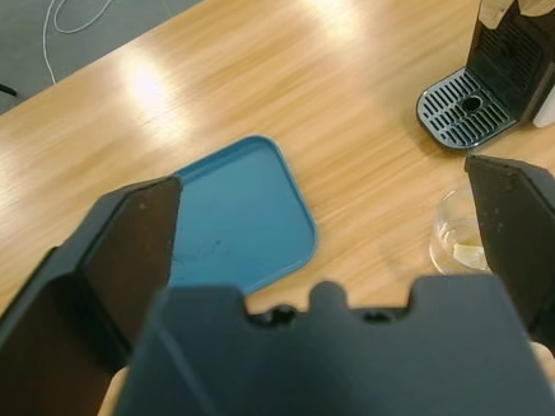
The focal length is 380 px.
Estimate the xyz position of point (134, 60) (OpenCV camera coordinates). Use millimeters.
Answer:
(-199, -207, 556)

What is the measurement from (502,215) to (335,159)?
0.326 meters

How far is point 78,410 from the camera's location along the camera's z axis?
0.261 ft

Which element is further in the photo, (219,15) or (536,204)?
(219,15)

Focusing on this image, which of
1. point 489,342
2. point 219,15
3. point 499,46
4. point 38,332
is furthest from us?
point 219,15

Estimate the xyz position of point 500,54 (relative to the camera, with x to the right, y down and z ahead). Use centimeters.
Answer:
(19.9, -13.8, 31.4)

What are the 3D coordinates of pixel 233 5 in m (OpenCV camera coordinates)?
(-0.061, -0.285, 0.540)

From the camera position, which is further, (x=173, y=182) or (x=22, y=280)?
(x=22, y=280)

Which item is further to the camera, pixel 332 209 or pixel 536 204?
pixel 332 209

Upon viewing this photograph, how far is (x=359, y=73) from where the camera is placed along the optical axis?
0.445 m

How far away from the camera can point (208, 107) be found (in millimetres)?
492

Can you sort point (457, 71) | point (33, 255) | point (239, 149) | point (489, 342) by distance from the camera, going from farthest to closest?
point (33, 255)
point (239, 149)
point (457, 71)
point (489, 342)

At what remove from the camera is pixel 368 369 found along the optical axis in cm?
4.6

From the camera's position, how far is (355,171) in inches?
15.94

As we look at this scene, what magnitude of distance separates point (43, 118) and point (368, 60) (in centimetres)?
45.0

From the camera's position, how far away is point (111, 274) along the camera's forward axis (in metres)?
0.087

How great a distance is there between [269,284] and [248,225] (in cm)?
6.9

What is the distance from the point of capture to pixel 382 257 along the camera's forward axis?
366mm

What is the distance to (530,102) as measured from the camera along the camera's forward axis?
0.313 meters

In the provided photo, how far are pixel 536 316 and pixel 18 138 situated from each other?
649 mm

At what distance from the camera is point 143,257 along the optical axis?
101 millimetres

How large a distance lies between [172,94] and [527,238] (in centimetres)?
49.9

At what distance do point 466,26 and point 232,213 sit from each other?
353 millimetres
